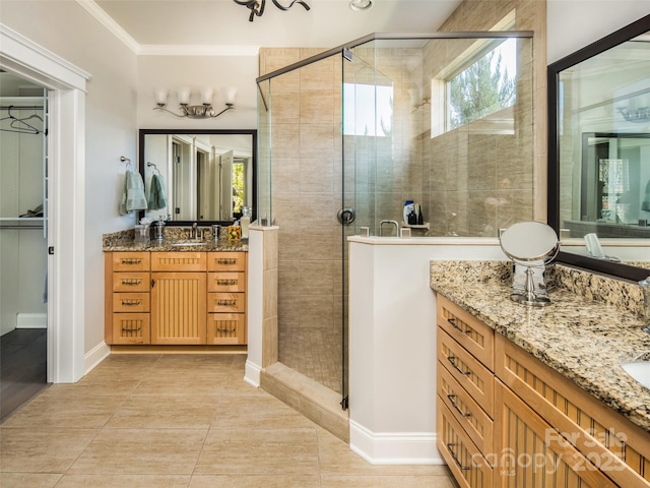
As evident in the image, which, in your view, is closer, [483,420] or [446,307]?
[483,420]

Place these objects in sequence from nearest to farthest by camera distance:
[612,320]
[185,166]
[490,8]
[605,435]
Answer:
[605,435] → [612,320] → [490,8] → [185,166]

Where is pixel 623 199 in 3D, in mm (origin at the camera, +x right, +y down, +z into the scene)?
(1141, -169, 1427)

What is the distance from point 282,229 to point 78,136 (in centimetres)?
166

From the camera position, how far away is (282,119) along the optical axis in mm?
3256

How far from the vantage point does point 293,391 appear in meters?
2.32

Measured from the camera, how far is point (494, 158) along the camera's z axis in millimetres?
2211

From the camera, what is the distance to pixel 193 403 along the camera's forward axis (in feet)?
7.86

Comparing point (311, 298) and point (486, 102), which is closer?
point (486, 102)

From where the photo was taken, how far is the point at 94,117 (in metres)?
2.90

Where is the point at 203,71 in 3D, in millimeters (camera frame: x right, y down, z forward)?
(-1187, -1683, 3645)

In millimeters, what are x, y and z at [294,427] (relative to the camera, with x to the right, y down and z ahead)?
(-175, 1036, 2107)

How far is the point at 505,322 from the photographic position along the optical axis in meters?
1.19

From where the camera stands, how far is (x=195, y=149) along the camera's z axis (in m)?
3.69

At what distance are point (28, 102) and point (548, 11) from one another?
4244 millimetres

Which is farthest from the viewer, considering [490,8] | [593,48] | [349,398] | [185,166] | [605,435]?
[185,166]

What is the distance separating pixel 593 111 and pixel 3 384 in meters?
3.82

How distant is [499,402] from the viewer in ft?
3.99

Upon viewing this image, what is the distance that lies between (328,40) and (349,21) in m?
0.38

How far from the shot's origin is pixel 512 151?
2.08 metres

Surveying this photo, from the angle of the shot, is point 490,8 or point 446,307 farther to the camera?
point 490,8

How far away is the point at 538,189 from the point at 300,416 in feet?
6.03

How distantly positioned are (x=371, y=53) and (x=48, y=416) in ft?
9.15
